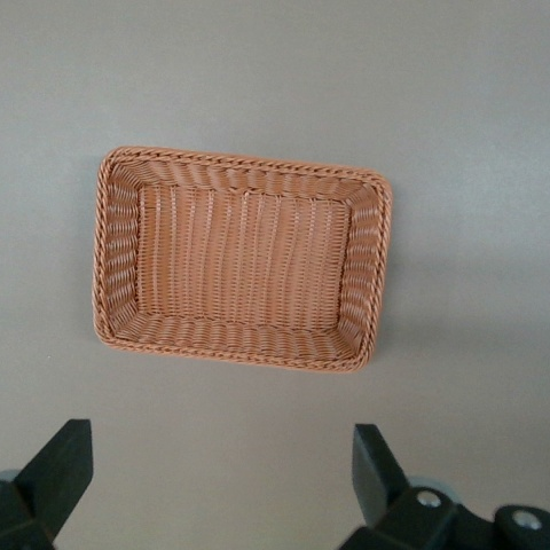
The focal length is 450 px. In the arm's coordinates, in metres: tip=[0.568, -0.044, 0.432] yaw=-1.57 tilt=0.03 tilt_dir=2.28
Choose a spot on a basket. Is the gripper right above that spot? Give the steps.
Basket: at (233, 258)
Where the gripper would land: (252, 290)
Error right in the picture ≈ -0.024 m
Error up in the picture ≈ 0.044 m
Picture right, in the arm's axes = (cos(yaw), sin(yaw)) = (cos(-1.57), sin(-1.57)) = (0.001, -1.000)
Picture up, in the arm's axes = (-sin(yaw), cos(yaw)) = (1.000, 0.001)
Move = error right × picture right + error up × picture up = -0.024 × (0.001, -1.000) + 0.044 × (1.000, 0.001) = (0.044, 0.024) m
Goal = tip + move = (0.568, -0.044) + (0.044, 0.024) = (0.612, -0.020) m
Distance to move = √(0.044² + 0.024²) = 0.050 m
Lined up (within 0.02 m)? 0.050 ≥ 0.02, so no
